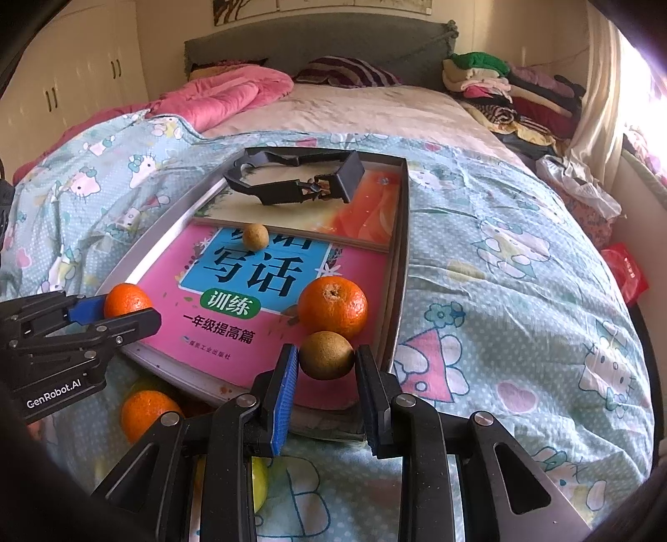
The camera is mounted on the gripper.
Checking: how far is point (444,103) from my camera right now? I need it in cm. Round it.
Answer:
84 cm.
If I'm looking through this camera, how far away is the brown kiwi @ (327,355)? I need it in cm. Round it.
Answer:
11 cm.
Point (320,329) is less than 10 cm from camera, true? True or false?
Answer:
False.
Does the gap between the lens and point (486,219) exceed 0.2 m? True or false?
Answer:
True.
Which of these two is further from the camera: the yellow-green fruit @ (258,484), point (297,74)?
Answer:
Point (297,74).
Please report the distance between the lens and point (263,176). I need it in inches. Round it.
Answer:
12 in.
